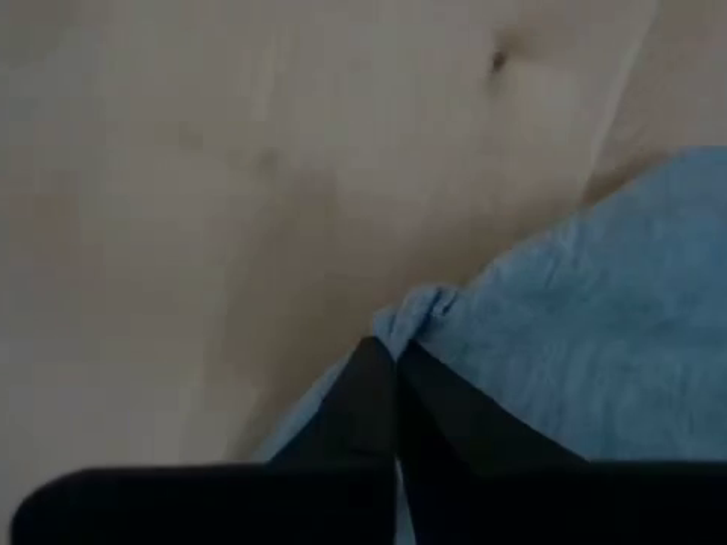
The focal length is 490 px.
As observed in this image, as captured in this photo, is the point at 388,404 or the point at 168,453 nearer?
the point at 388,404

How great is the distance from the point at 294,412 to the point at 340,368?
0.018 meters

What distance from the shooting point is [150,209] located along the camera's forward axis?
0.123 metres

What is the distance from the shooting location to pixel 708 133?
14.3 cm

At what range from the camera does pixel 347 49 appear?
125mm

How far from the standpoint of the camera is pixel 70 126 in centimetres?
11.8

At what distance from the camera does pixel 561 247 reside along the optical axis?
4.86 inches

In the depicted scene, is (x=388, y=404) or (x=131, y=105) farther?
(x=131, y=105)

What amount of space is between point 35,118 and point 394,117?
3.49 inches

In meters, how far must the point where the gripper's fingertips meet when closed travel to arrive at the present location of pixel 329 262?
0.035

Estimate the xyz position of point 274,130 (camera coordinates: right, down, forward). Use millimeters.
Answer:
(-23, -36, 125)

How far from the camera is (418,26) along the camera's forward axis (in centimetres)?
12.7

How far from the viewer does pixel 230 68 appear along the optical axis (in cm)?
12.2

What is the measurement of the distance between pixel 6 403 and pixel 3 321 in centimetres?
2.2

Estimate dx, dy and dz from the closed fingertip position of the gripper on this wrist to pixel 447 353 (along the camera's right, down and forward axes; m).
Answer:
(0.013, 0.000, 0.012)

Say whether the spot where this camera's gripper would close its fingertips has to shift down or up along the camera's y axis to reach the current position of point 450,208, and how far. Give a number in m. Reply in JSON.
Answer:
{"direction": "up", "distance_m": 0.038}

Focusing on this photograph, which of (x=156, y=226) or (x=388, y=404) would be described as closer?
(x=388, y=404)

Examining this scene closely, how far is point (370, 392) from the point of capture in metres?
0.077

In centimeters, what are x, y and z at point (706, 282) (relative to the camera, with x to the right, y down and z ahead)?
(9.0, 0.3, 13.0)

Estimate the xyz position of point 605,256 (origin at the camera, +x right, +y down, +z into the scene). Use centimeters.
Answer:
(6.1, -0.4, 12.4)

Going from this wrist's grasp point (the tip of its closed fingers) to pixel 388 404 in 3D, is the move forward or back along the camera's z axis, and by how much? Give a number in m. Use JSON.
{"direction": "back", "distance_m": 0.036}

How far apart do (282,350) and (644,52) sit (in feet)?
0.425

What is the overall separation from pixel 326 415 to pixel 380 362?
0.075ft

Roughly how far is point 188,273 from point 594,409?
11.3 centimetres

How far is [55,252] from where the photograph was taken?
12.0 cm
